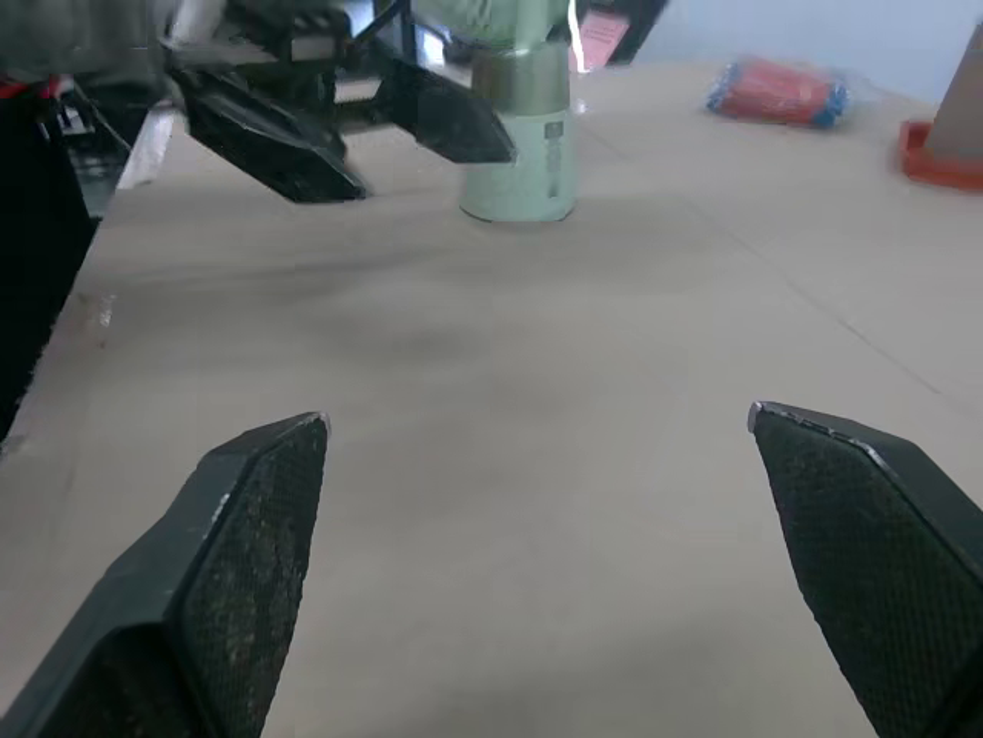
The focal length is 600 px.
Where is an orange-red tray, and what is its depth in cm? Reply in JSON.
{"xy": [945, 176], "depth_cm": 41.8}
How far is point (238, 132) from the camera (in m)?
0.202
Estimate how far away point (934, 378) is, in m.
0.255
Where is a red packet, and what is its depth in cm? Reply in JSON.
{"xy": [776, 91], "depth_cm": 52.1}
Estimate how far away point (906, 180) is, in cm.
43.8
